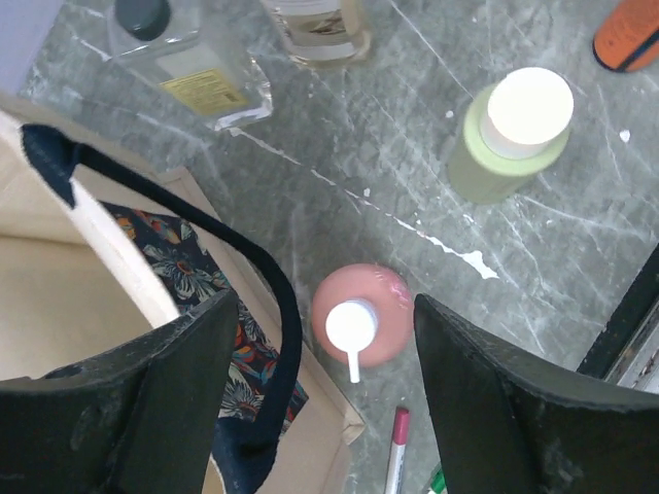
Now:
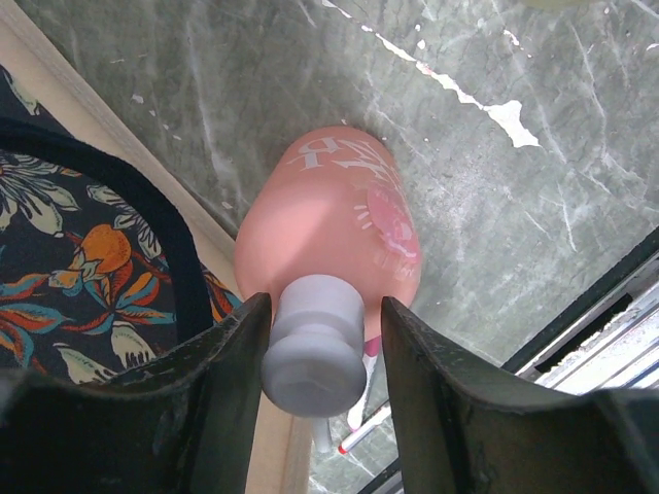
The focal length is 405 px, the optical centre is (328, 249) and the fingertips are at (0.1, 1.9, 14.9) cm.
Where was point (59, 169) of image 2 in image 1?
[212, 280]
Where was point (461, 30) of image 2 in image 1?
[440, 214]
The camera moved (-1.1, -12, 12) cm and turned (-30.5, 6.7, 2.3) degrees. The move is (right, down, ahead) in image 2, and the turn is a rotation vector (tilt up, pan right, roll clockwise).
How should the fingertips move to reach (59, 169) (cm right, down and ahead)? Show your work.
In image 1: (212, 280)
Lens distortion: small
Corrected for the turn = (212, 280) rotated by (30.5, -6.7, -2.3) degrees = (138, 53)
Parallax in y = 53 - 169 = -116 px
Pixels from centre = 53 - 249 = -196 px
Depth = (focal length × move down - pixels from centre × move ahead) / parallax = (405 × (-12) - (-196) × 12) / (-116) = (-4860 - (-2352)) / (-116) = -2508 / (-116) = 21.6 cm
Right of the camera ≈ -14.6 cm
Down from the camera ≈ -4.4 cm
From the fingertips = (right, down, depth) - fingertips = (-14.6, -4.4, 21.6) - (0.1, 1.9, 14.9) = (-14.7, -6.3, 6.7) cm
Between the fingers? no
